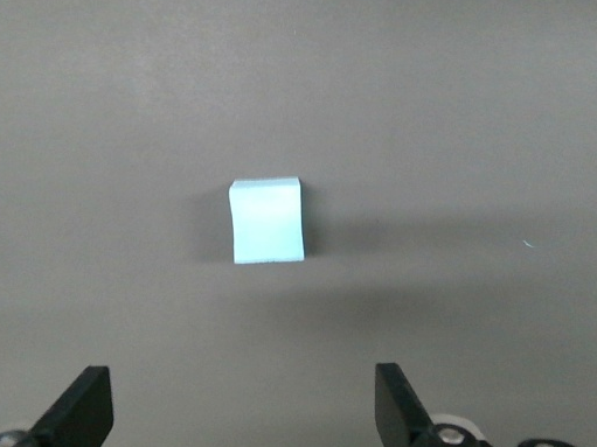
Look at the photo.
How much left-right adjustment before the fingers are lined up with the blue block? Right 0.4 centimeters
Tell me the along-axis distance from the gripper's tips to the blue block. Around 19.6 centimeters
